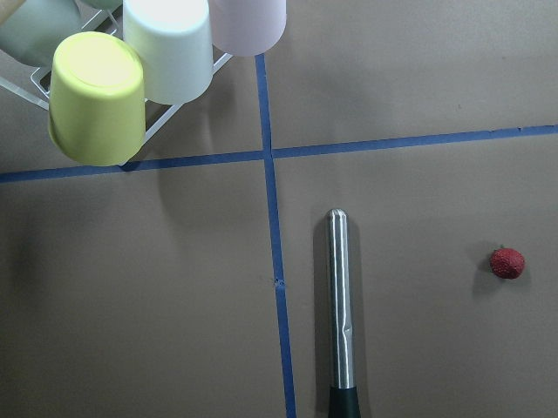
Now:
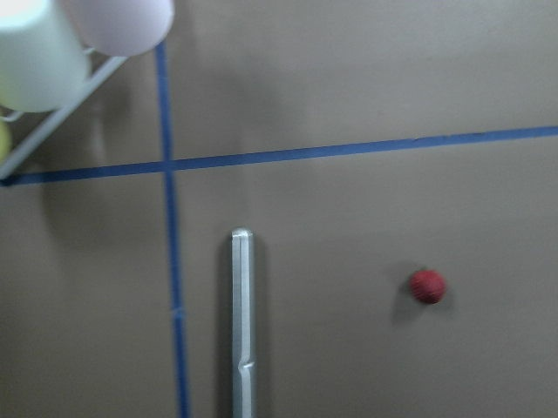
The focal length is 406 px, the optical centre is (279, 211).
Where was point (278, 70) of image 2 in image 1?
[366, 68]
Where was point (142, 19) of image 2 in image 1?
[271, 23]
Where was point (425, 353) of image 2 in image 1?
[503, 324]
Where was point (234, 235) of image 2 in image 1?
[330, 216]
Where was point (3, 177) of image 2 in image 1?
[123, 163]
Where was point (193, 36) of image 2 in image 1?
[289, 38]
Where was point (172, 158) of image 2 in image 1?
[271, 147]
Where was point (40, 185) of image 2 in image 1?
[156, 171]
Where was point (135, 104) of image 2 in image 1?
[239, 100]
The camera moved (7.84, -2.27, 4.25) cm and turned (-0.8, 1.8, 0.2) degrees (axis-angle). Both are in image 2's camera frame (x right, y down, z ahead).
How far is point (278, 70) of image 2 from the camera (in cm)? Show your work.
Match in image 1: (366, 68)
Lens distortion: small
Corrected for the turn = (366, 68) rotated by (0.8, -1.8, -0.2) degrees = (353, 62)
Disparity in x = 353 − 278 = 75 px
Pixels from centre = 353 − 279 = 74 px
Depth = (focal length × move right − pixels from centre × move ahead) ÷ disparity = (406 × 7.84 − 74 × 4.25) ÷ 75 = (3183.04 − 314.5) ÷ 75 = 2868.54 ÷ 75 = 38.2 cm
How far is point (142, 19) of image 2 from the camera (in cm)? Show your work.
Match in image 1: (271, 23)
Lens distortion: small
Corrected for the turn = (271, 23) rotated by (0.8, -1.8, -0.2) degrees = (257, 16)
Disparity in x = 257 − 142 = 115 px
Pixels from centre = 257 − 279 = -22 px
Depth = (focal length × move right − pixels from centre × move ahead) ÷ disparity = (406 × 7.84 − (-22) × 4.25) ÷ 115 = (3183.04 − (-93.5)) ÷ 115 = 3276.54 ÷ 115 = 28.5 cm
